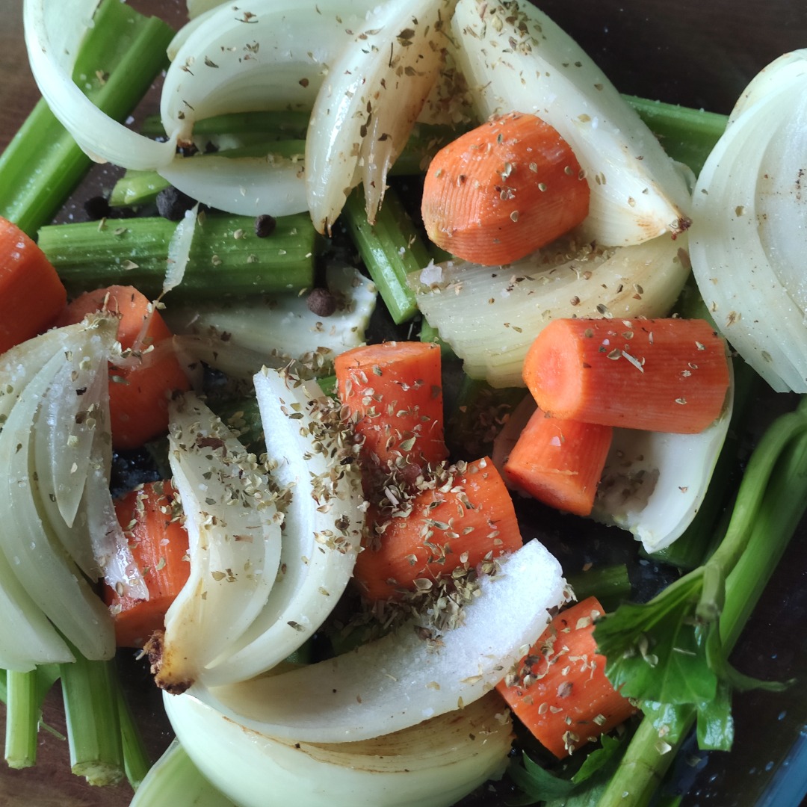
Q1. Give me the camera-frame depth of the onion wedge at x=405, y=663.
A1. Approximately 9.4 inches.

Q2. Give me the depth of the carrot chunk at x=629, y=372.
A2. Approximately 9.1 inches.

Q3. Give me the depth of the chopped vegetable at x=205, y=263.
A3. Approximately 10.4 inches.

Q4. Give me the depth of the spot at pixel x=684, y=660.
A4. Approximately 8.6 inches.

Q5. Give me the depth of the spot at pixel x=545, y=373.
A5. Approximately 9.3 inches.

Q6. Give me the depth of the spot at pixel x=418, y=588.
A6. Approximately 9.5 inches.

